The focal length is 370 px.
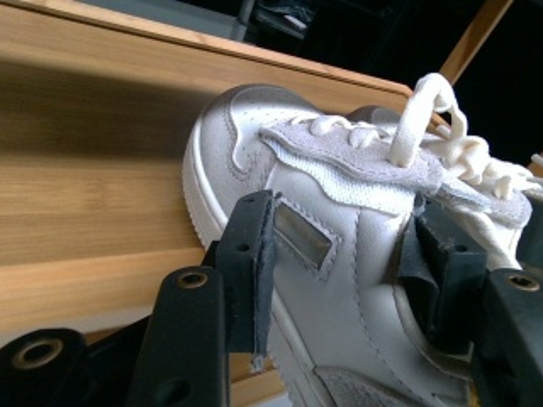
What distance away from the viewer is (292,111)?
6.13 inches

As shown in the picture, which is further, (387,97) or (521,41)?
(521,41)

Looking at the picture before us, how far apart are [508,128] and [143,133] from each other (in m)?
1.11

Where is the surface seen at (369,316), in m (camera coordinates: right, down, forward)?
(0.022, 0.026, 0.082)

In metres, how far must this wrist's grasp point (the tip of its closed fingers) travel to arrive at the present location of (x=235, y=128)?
0.05

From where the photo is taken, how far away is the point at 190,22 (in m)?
1.56

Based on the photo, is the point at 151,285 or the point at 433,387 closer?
the point at 433,387

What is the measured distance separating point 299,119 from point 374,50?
1359 mm

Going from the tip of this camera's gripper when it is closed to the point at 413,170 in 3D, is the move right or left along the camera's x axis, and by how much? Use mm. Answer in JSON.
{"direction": "right", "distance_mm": 18}

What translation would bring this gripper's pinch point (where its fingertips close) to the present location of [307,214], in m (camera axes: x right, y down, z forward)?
(-0.009, -0.005, -0.016)

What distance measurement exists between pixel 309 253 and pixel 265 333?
0.073ft

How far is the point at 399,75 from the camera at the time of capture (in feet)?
4.40

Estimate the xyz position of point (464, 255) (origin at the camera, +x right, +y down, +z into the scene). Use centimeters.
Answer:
(3.9, 1.0, 7.1)

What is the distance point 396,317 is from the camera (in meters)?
0.08

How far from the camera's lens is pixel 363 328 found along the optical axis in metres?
0.08

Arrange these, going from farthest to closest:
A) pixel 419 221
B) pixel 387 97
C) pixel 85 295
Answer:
pixel 387 97 → pixel 85 295 → pixel 419 221

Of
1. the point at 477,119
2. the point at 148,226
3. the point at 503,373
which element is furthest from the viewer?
the point at 477,119

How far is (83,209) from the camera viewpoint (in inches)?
5.50

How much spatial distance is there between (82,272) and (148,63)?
0.526 ft

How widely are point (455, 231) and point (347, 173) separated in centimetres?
3.0

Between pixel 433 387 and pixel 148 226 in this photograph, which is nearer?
pixel 433 387

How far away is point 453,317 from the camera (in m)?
0.07

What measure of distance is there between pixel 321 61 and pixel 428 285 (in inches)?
57.88

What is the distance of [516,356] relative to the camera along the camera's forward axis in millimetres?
53

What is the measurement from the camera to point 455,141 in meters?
0.13

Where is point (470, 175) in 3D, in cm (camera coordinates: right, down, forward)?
(7.1, -1.0, 12.6)

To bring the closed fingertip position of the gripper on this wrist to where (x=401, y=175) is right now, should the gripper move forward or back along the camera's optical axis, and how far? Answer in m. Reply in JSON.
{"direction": "back", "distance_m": 0.020}
